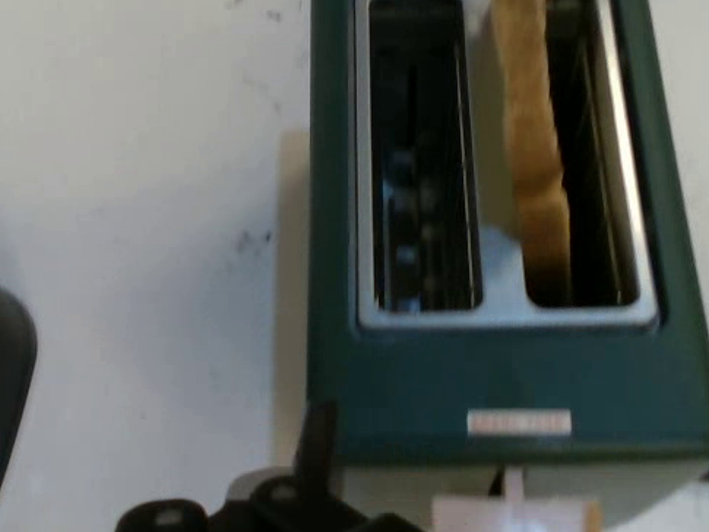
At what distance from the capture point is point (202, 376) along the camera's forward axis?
1.457 feet

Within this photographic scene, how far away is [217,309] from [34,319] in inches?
3.71

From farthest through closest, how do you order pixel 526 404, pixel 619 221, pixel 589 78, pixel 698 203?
pixel 698 203 → pixel 589 78 → pixel 619 221 → pixel 526 404

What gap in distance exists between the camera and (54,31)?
0.540 meters

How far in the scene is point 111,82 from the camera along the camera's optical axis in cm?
52.2

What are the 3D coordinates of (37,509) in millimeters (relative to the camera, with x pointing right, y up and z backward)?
(-149, -115, -422)

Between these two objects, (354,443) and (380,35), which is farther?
(380,35)

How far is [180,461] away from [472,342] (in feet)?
0.680

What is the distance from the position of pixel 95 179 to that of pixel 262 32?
0.132 meters

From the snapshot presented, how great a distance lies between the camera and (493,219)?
29.2 cm

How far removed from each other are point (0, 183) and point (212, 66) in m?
0.136

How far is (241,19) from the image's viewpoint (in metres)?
0.535

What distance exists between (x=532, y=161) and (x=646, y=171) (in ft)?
0.197

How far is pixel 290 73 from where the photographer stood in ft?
1.696

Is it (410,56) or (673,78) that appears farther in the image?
(673,78)

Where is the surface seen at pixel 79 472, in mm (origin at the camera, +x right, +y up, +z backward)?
(-131, -99, -428)

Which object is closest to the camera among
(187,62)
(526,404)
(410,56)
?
(526,404)

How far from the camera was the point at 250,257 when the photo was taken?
0.470 metres

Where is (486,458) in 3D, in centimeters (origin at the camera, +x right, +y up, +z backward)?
(3.9, -5.7, -26.3)

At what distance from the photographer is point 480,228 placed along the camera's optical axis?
290mm

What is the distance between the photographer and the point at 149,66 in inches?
20.67

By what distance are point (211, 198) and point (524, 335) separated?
0.843 ft
